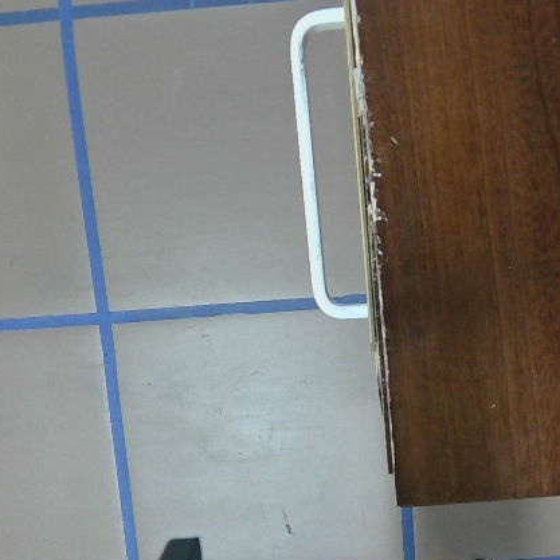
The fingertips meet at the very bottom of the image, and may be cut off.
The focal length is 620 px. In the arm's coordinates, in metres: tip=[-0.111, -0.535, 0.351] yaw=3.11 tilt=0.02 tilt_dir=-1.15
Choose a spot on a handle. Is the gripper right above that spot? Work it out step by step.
Handle: pixel (331, 20)
Spot straight below the gripper: (361, 352)
Gap right in the picture ≈ -0.014 m
Gap up in the picture ≈ 0.203 m
Picture right, in the arm's axes = (cos(yaw), sin(yaw)) = (cos(3.11), sin(3.11)) = (-1.000, 0.032)
Picture up, in the arm's axes = (-sin(yaw), cos(yaw)) = (-0.032, -1.000)
Move = gap right × picture right + gap up × picture up = -0.014 × (-1.000, 0.032) + 0.203 × (-0.032, -1.000) = (0.008, -0.203) m
Target = tip + move = (-0.111, -0.535) + (0.008, -0.203) = (-0.103, -0.738) m
Distance to move = √(0.008² + (-0.203)²) = 0.203 m
Lined up (within 0.02 m)? 0.203 ≥ 0.02, so no
